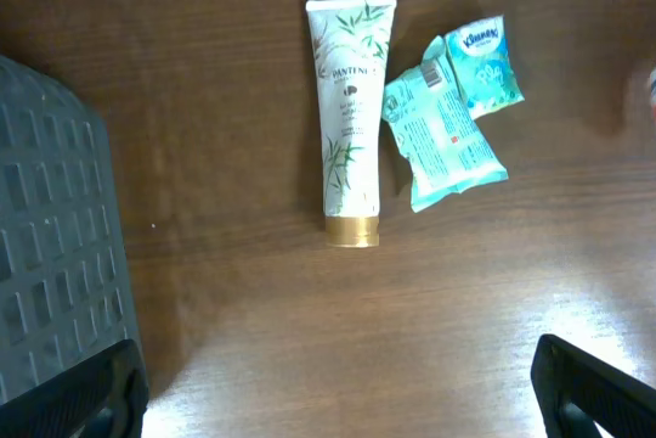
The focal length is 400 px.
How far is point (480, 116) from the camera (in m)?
0.363
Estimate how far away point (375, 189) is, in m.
0.330
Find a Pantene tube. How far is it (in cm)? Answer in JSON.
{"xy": [349, 22], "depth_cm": 32.9}
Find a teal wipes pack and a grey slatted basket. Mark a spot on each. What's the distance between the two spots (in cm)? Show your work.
Teal wipes pack: at (444, 146), depth ≈ 32.7 cm
Grey slatted basket: at (41, 296), depth ≈ 24.2 cm
Difference across the image ≈ 29.2 cm
Depth difference = 32.7 - 24.2 = 8.5 cm
Straight-line distance = sqrt(difference across the image^2 + depth difference^2) = sqrt(29.2^2 + 8.5^2) = 30.4 cm
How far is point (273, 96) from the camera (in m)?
0.359
